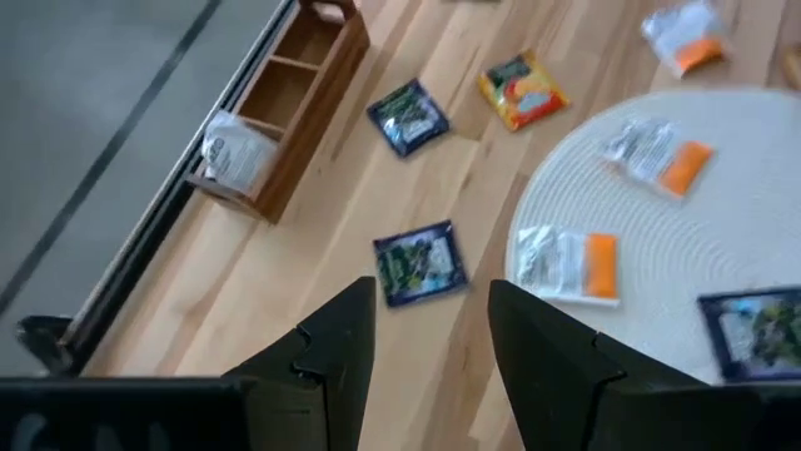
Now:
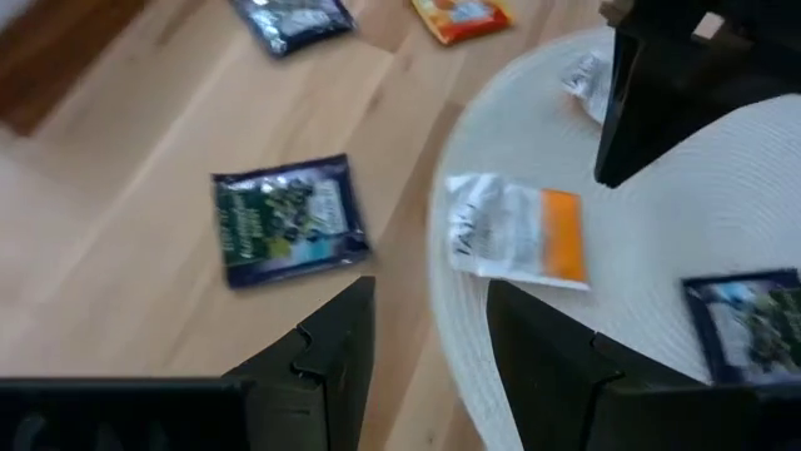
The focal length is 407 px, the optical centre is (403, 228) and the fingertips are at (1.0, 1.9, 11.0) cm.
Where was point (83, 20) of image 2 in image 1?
[297, 156]
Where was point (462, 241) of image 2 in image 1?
[527, 275]
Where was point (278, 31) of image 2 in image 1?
[401, 139]
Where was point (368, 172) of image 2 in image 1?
[464, 231]
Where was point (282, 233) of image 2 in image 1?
[414, 274]
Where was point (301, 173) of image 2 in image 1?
[423, 235]
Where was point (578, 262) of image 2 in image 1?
[612, 285]
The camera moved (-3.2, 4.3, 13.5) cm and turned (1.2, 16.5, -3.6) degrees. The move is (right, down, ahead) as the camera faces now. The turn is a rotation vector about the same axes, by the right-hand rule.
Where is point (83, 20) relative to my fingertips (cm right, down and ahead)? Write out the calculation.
Same point in image 1: (297, 156)
Lens distortion: small
Without the rotation = (297, 156) rotated by (-1.2, -16.5, 3.6) degrees = (164, 145)
Disparity in y = 145 - 20 = 125 px
Pixels from centre = 145 - 228 = -83 px
Depth = (focal length * move down - pixels from centre * move ahead) / disparity = (407 * 4.3 - (-83) * 13.5) / 125 = (1750.1 - (-1120.5)) / 125 = 2870.6 / 125 = 23.0 cm
Right of the camera: about -18.4 cm
Down from the camera: about -11.9 cm
From the fingertips = (right, down, depth) - fingertips = (-18.4, -11.9, 23.0) - (1.0, 1.9, 11.0) = (-19.4, -13.8, 12.0) cm
Between the fingers? no
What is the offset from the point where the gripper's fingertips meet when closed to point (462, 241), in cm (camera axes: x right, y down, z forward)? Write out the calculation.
Same point in image 1: (527, 275)
Lens distortion: small
Without the rotation = (527, 275) rotated by (-1.2, -16.5, 3.6) degrees = (403, 285)
Disparity in x = 403 - 462 = -59 px
Pixels from centre = 403 - 403 = 0 px
Depth = (focal length * move right - pixels from centre * move ahead) / disparity = (407 * (-3.2) - 0 * 13.5) / (-59) = (-1302.4 - 0) / (-59) = -1302.4 / (-59) = 22.1 cm
Right of the camera = (x - centre x) * depth / focal length = (462 - 403) * 22.1 / 407 = 3.2 cm
Down from the camera = (y - centre y) * depth / focal length = (241 - 228) * 22.1 / 407 = 0.7 cm
From the fingertips = (right, down, depth) - fingertips = (3.2, 0.7, 22.1) - (1.0, 1.9, 11.0) = (2.2, -1.2, 11.1) cm
Between the fingers? no
